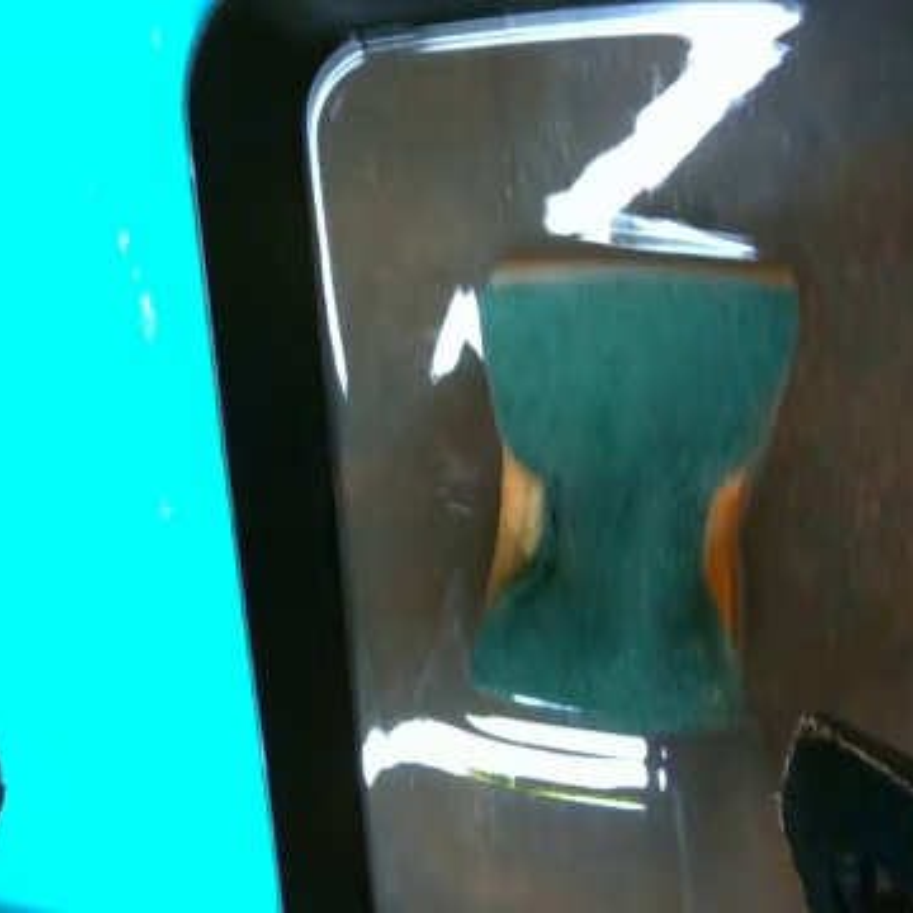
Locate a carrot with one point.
This image doesn't seem to have a carrot in it.

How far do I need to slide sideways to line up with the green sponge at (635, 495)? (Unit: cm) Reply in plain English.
My estimate is 4.7 cm right.

